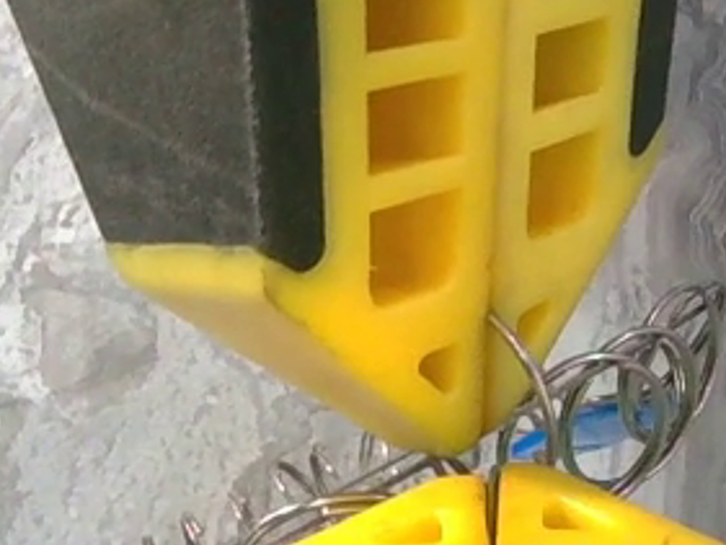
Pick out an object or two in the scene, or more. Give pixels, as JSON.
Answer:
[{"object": "blue key", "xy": [611, 427]}]

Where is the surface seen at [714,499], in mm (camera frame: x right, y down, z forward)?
(98, 63, 281)

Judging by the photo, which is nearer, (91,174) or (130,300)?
(91,174)

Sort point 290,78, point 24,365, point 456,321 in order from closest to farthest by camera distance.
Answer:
point 290,78
point 456,321
point 24,365

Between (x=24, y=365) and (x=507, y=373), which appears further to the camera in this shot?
(x=24, y=365)

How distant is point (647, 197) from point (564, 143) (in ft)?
0.700

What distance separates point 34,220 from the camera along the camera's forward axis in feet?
0.892

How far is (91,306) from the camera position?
26.8 centimetres

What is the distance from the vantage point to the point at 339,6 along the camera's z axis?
0.248 ft

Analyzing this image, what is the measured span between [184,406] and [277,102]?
0.649 ft

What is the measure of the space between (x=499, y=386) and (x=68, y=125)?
0.171 feet

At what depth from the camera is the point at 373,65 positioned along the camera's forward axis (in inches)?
3.13

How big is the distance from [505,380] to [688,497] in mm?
197

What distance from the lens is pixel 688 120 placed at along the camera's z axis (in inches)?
12.41

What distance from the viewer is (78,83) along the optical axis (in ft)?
0.334

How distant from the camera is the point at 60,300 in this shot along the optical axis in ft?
0.877

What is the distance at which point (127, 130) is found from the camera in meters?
0.095

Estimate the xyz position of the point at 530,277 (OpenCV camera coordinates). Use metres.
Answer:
(0.017, 0.000, 0.102)
